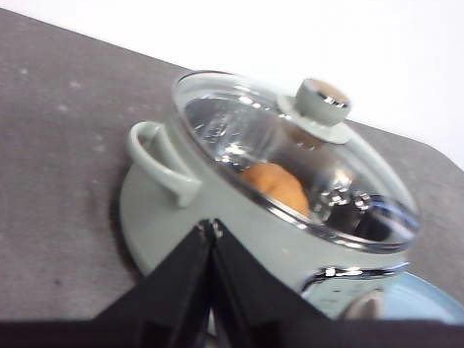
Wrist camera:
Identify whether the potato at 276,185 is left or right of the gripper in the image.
Right.
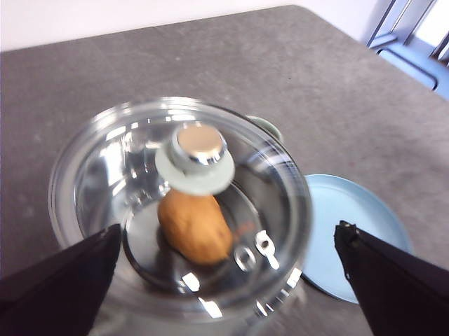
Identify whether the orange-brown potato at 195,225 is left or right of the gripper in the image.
Left.
